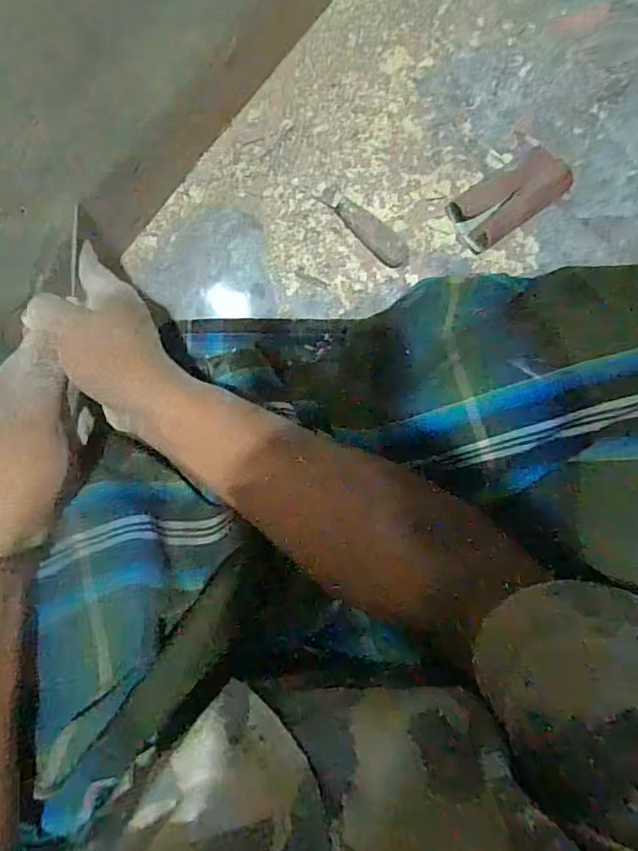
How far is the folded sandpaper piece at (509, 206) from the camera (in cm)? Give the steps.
Edges: (457, 235), (562, 160)
Real size ≈ 12.2 cm
Size in pixels = √((562 - 457)² + (235 - 160)²) = 129 px
Focal length ≈ 530 px
Distance = focal length × real size / size in pixels = 530 × 12.2 / 129 = 50.1 cm
